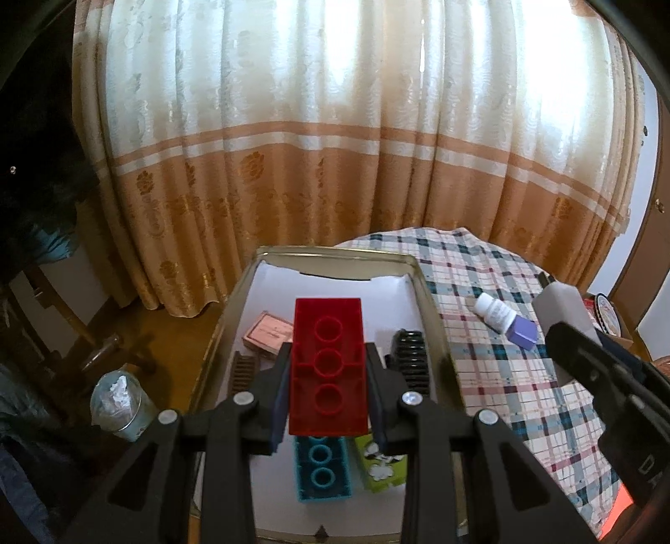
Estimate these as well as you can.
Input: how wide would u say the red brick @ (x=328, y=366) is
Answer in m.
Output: Roughly 0.032 metres.
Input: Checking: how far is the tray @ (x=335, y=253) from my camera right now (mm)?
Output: Somewhere near 312 millimetres.
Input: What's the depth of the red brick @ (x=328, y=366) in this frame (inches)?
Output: Maybe 4.2 inches.
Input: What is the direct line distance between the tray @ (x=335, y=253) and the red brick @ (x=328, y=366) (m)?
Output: About 0.220 metres, straight-line.
